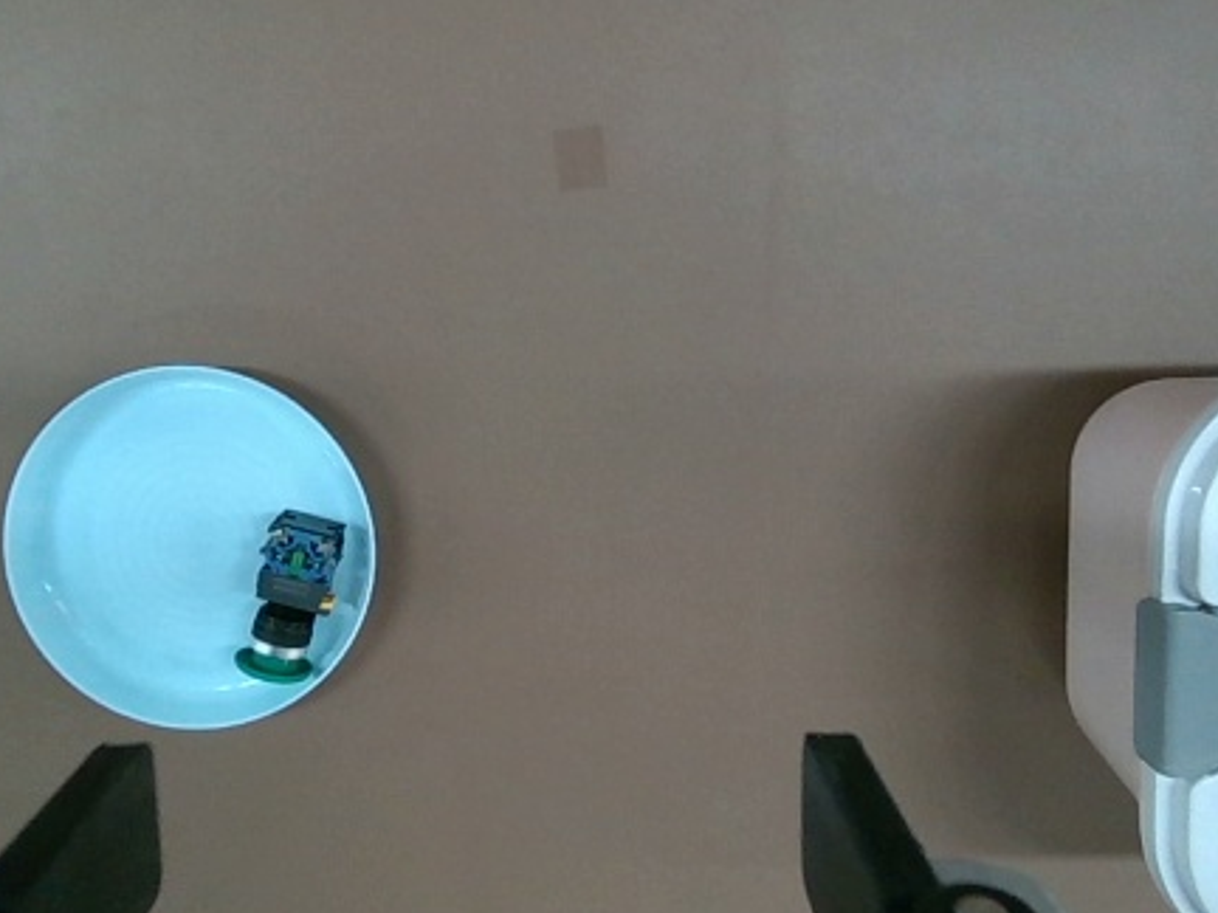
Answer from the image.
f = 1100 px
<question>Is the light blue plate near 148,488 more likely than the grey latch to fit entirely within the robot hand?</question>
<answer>no</answer>
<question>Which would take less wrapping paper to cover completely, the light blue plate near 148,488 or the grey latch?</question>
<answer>the grey latch</answer>
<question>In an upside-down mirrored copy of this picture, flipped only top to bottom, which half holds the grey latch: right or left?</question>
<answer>right</answer>
